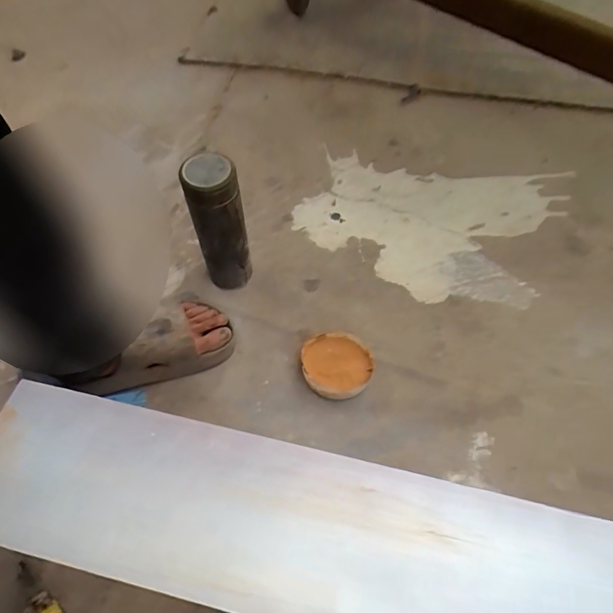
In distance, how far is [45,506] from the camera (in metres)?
0.330

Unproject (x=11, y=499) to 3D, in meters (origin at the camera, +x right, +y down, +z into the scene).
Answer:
(-0.229, 0.150, 0.330)

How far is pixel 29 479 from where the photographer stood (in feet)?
1.116

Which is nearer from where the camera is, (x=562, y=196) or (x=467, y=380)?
(x=467, y=380)

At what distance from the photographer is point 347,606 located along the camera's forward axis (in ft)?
0.975

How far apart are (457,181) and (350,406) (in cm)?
47.6

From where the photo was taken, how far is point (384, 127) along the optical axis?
869 millimetres

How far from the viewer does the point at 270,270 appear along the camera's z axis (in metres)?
0.696

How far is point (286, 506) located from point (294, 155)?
2.320 ft

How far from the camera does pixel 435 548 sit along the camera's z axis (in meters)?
0.316

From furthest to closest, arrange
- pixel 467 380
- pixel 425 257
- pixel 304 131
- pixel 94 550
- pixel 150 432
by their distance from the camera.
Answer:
pixel 304 131 > pixel 425 257 > pixel 467 380 > pixel 150 432 > pixel 94 550

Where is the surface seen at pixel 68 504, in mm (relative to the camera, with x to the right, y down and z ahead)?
(-187, 155, 332)

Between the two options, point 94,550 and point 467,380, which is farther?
point 467,380

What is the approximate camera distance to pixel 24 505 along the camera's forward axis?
1.078ft

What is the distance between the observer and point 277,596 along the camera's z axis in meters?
0.300

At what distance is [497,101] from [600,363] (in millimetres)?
580

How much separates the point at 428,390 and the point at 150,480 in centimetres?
38.3

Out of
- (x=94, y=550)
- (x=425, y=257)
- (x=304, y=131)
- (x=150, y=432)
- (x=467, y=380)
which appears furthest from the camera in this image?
(x=304, y=131)

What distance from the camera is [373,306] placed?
2.156 feet

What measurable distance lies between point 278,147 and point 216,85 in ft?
0.875

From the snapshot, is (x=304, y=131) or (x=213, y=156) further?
(x=304, y=131)

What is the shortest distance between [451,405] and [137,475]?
0.405 m

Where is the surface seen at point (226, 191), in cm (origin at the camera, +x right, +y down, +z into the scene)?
(-9.9, -14.2, 52.4)
